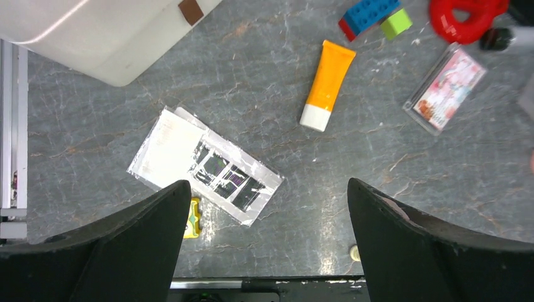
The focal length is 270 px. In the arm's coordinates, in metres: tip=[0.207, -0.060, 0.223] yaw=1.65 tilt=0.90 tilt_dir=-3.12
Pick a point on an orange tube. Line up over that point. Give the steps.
Orange tube: pixel (338, 56)
Going straight down, the gripper lands at: (258, 168)
Offset right in the image ≈ 0.106 m
Offset up in the image ≈ 0.147 m
Image right, in the arm's axes = (cos(yaw), sin(yaw)) = (cos(1.65), sin(1.65)) = (-0.079, 0.997)
Image up, in the arm's axes = (-sin(yaw), cos(yaw)) = (-0.997, -0.079)
Move = offset right × image right + offset up × image up = 0.106 × (-0.079, 0.997) + 0.147 × (-0.997, -0.079) = (-0.155, 0.094) m
Target = tip + move = (0.207, -0.060) + (-0.155, 0.094) = (0.052, 0.034) m
Distance to move = √((-0.155)² + 0.094²) = 0.181 m
Already lined up (within 0.02 m)? 0.181 ≥ 0.02, so no
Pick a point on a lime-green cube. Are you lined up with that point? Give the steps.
Lime-green cube: pixel (397, 23)
Going straight down, the gripper lands at: (258, 168)
Offset right in the image ≈ 0.180 m
Offset up in the image ≈ 0.186 m
Image right, in the arm's axes = (cos(yaw), sin(yaw)) = (cos(1.65), sin(1.65)) = (-0.079, 0.997)
Image up, in the arm's axes = (-sin(yaw), cos(yaw)) = (-0.997, -0.079)
Move = offset right × image right + offset up × image up = 0.180 × (-0.079, 0.997) + 0.186 × (-0.997, -0.079) = (-0.200, 0.165) m
Target = tip + move = (0.207, -0.060) + (-0.200, 0.165) = (0.007, 0.105) m
Distance to move = √((-0.200)² + 0.165²) = 0.259 m
Lined up (within 0.02 m)? 0.259 ≥ 0.02, so no
